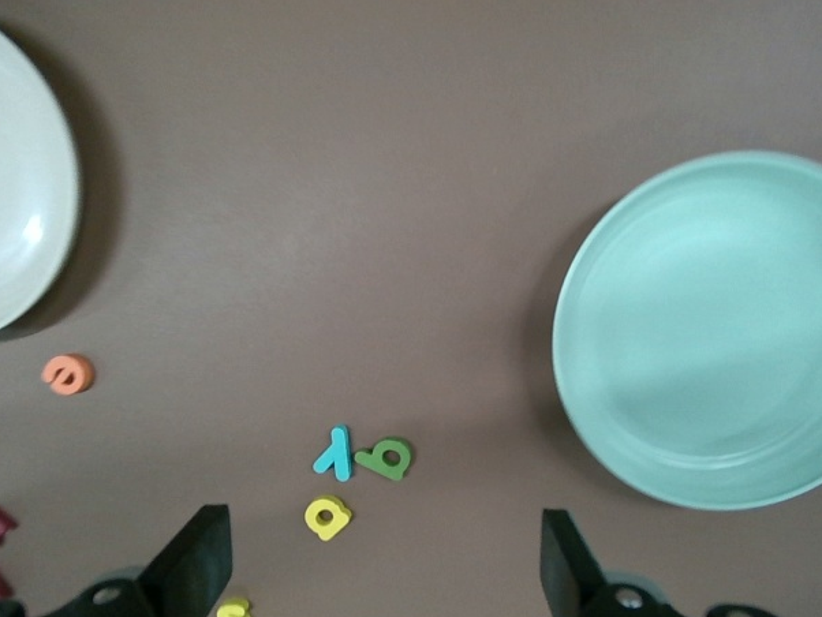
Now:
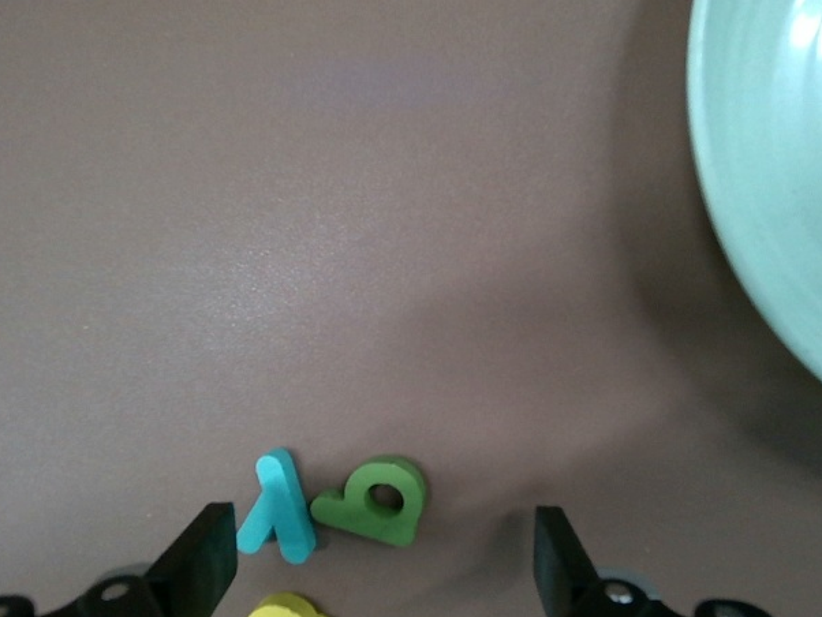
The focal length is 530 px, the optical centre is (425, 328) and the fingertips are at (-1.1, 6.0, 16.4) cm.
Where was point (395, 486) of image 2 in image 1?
[398, 452]
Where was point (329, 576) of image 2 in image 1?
[356, 490]
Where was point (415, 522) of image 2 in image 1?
[404, 470]
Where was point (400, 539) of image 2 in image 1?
[396, 477]
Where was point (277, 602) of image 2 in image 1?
[327, 498]
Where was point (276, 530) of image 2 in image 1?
[335, 463]
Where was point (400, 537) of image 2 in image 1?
[396, 476]
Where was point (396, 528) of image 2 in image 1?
[395, 472]
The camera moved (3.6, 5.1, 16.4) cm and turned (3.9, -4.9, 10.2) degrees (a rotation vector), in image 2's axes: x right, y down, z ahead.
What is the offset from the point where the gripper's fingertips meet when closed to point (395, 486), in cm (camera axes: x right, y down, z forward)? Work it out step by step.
In image 1: (398, 452)
Lens distortion: small
Corrected for the turn = (398, 452) rotated by (-3.9, 4.9, -10.2) degrees = (469, 490)
Parallax in x = 469 - 395 = 74 px
Pixels from centre = 469 - 425 = 44 px
Depth = (focal length * move right - pixels from centre * move ahead) / parallax = (530 * 3.6 - 44 * 16.4) / 74 = (1908 - 721.6) / 74 = 1186.4 / 74 = 16.0 cm
Right of the camera = (x - centre x) * depth / focal length = (395 - 425) * 16.0 / 530 = -0.9 cm
Down from the camera = (y - centre y) * depth / focal length = (486 - 328) * 16.0 / 530 = 4.8 cm
Offset = (right, down, depth) - fingertips = (-0.9, 4.8, 16.0) - (-1.1, 6.0, 16.4) = (0.2, -1.2, -0.4) cm
Between the fingers? maybe
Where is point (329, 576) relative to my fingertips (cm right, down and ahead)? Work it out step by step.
In image 1: (356, 490)
Lens distortion: small
Corrected for the turn = (356, 490) rotated by (-3.9, 4.9, -10.2) degrees = (434, 535)
Parallax in x = 434 - 329 = 105 px
Pixels from centre = 434 - 425 = 9 px
Depth = (focal length * move right - pixels from centre * move ahead) / parallax = (530 * 3.6 - 9 * 16.4) / 105 = (1908 - 147.6) / 105 = 1760.4 / 105 = 16.8 cm
Right of the camera = (x - centre x) * depth / focal length = (329 - 425) * 16.8 / 530 = -3.0 cm
Down from the camera = (y - centre y) * depth / focal length = (576 - 328) * 16.8 / 530 = 7.9 cm
Offset = (right, down, depth) - fingertips = (-3.0, 7.9, 16.8) - (-1.1, 6.0, 16.4) = (-1.9, 1.9, 0.4) cm
Between the fingers? no
